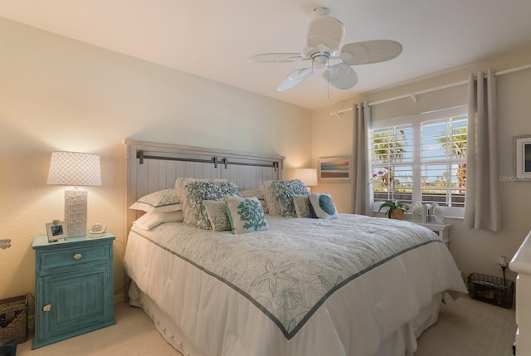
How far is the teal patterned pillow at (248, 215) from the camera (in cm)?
207.4
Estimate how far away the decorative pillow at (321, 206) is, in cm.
277.5
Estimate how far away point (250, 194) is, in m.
3.253
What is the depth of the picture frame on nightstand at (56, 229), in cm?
206.8
